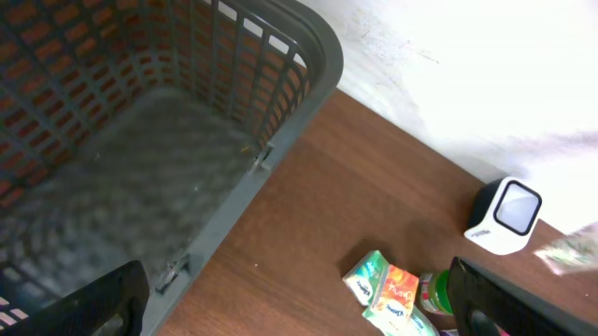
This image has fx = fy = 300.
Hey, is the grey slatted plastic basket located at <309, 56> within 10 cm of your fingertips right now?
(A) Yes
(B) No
B
